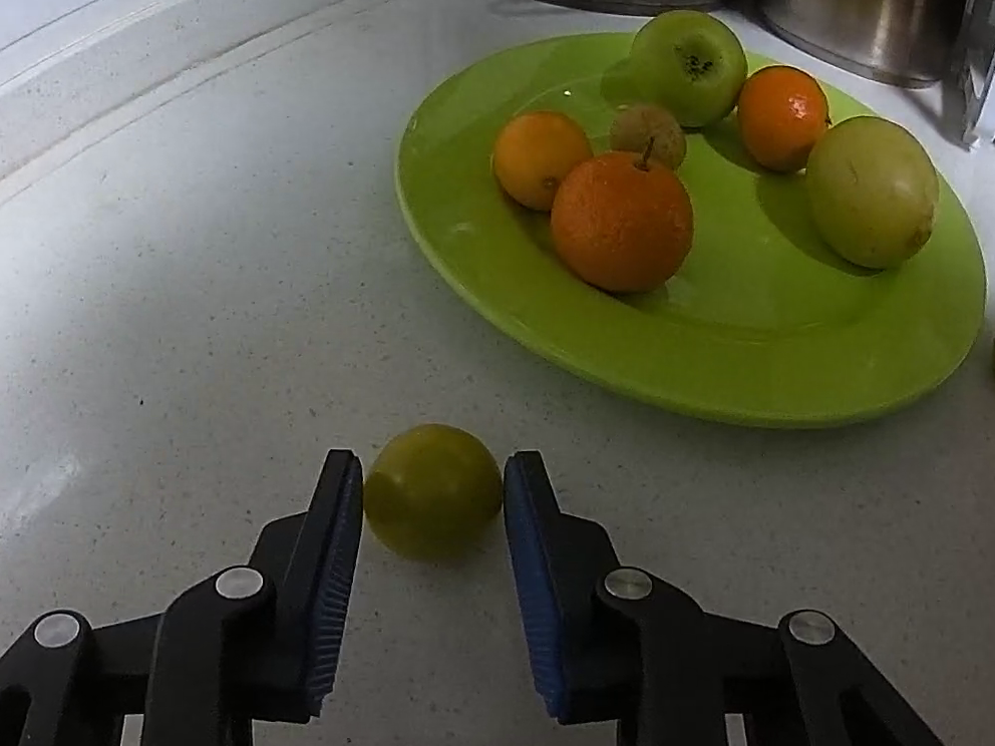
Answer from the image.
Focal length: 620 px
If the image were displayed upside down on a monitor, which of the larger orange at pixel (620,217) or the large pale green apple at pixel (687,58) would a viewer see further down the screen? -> the large pale green apple
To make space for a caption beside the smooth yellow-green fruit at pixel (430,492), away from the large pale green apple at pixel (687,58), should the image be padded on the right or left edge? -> left
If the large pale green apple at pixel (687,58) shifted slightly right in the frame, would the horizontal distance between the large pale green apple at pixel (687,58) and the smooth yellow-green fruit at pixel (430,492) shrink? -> no
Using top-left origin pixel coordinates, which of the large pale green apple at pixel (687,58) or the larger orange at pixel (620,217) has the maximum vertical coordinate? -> the larger orange
